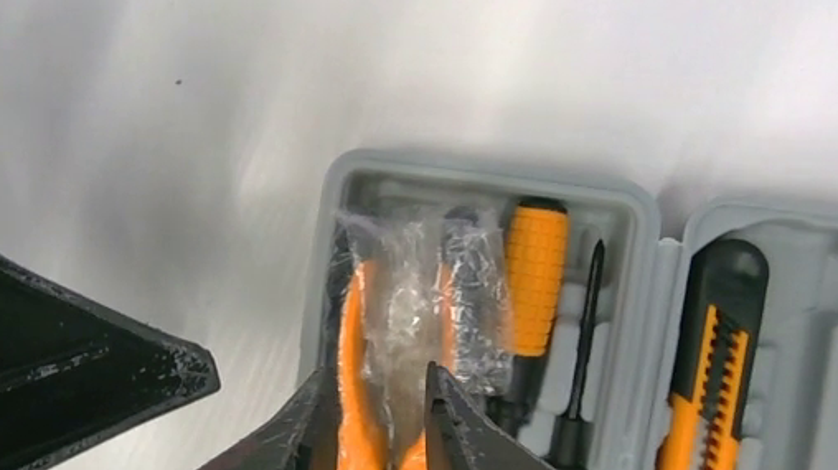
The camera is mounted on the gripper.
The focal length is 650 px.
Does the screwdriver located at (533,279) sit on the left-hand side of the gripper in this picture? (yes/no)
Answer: No.
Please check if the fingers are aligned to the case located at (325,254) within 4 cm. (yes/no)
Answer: No.
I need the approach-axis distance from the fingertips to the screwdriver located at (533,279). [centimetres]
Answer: About 7.1 cm.
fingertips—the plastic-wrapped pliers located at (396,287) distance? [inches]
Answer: About 3.5 in.
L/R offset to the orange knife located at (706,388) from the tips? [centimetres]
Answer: Right: 11.2 cm.
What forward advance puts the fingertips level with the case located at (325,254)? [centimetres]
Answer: About 8.5 cm.
